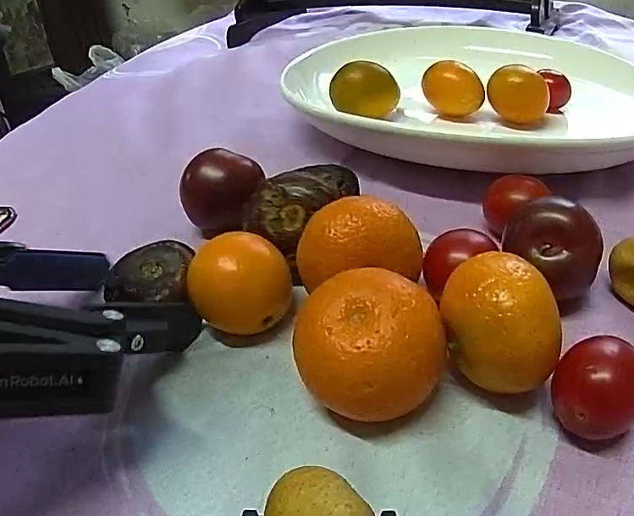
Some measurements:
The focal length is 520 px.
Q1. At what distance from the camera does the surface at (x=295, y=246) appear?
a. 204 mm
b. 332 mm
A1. a

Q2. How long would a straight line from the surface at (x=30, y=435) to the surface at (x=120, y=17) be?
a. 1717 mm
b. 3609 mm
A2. a

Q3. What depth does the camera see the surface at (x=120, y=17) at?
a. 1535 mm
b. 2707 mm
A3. a

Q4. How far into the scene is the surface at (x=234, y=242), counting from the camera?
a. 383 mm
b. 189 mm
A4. b

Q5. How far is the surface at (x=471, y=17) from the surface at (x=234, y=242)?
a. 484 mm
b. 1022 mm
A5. a

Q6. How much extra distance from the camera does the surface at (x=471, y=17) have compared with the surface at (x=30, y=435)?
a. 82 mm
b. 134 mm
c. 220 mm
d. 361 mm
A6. d

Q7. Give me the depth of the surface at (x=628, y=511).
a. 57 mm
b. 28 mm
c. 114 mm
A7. c

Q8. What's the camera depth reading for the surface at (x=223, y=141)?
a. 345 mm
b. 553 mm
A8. a

